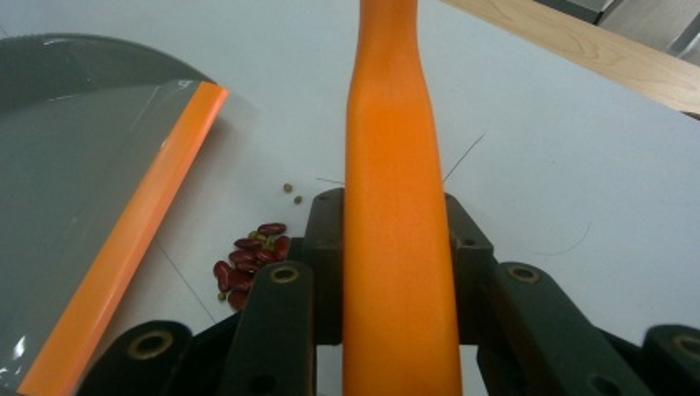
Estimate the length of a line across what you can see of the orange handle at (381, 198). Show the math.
Actual size ≈ 2.3 cm
Opposite edges: (345, 198), (443, 198)
Apparent size = 443 - 345 = 98 px
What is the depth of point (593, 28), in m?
0.33
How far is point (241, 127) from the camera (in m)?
0.23
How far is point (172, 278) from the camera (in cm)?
17.8
